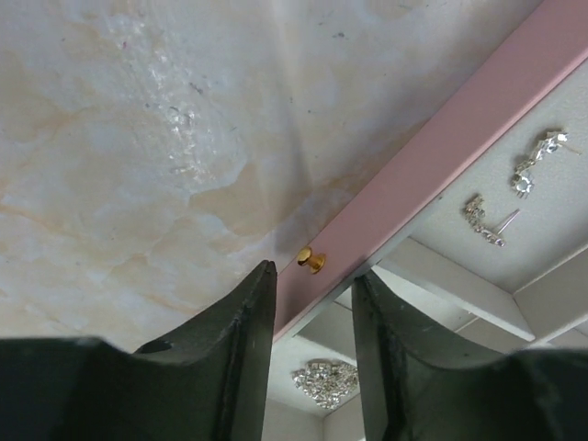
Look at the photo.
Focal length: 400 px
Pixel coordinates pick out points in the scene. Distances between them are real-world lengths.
Q: What's the as-the-crow-flies distance from pixel (366, 17) to pixel (482, 274)? No need to be exact.
A: 11 cm.
Q: Say which is nearer to the lens: pixel (366, 17) or pixel (186, 288).
A: Pixel (366, 17).
Q: How far back from pixel (394, 21) is pixel (482, 274) along the optical axis? No need to be exact.
A: 6 cm.
Q: When you look at this picture and think about how far things are from the camera, which would you say is nearer, pixel (61, 118) or pixel (525, 251)?
A: Pixel (61, 118).
Q: what's the real distance pixel (61, 118) to pixel (338, 75)
No need to be exact.
A: 9 cm.
Q: I'd like to know the distance between pixel (525, 251) and pixel (394, 21). No need to be exact.
A: 10 cm.
Q: distance from camera to pixel (338, 75)? No need to be exact.
A: 11 cm.
